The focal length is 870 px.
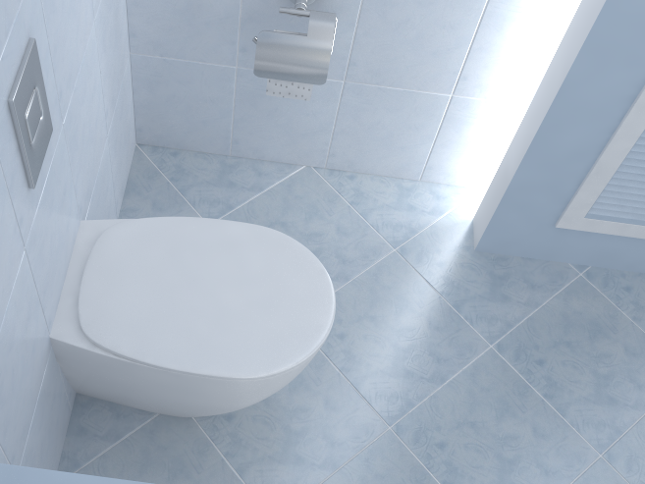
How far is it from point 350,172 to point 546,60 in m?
0.60

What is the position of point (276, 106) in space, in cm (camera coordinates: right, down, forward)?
(-11, -33, 212)

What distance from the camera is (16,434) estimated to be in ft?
4.59

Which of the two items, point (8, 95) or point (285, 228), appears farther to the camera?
point (285, 228)

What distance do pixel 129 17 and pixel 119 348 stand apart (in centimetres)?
78

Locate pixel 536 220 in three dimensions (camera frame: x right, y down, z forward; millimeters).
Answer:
(505, -51, 2110)

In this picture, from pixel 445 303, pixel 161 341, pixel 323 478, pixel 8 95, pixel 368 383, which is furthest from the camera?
pixel 445 303

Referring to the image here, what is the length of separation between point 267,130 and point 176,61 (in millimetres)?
307

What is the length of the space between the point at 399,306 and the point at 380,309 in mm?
48

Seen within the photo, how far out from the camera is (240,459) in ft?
6.10

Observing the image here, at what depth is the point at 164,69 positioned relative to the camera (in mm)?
2037

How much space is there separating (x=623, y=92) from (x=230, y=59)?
0.85m

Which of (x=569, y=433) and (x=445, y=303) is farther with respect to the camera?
(x=445, y=303)

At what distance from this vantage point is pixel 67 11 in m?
1.37

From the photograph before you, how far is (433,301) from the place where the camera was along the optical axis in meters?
2.14

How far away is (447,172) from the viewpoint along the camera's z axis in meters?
2.29

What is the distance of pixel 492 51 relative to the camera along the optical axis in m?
1.94

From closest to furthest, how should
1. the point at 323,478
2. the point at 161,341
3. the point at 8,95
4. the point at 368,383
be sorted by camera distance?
the point at 8,95
the point at 161,341
the point at 323,478
the point at 368,383

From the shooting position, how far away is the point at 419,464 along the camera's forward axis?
191cm

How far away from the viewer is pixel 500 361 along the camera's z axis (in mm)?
2074

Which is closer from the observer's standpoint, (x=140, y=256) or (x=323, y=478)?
(x=140, y=256)

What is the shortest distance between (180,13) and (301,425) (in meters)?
0.94

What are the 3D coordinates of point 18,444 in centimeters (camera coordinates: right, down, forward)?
(-51, 34, 142)
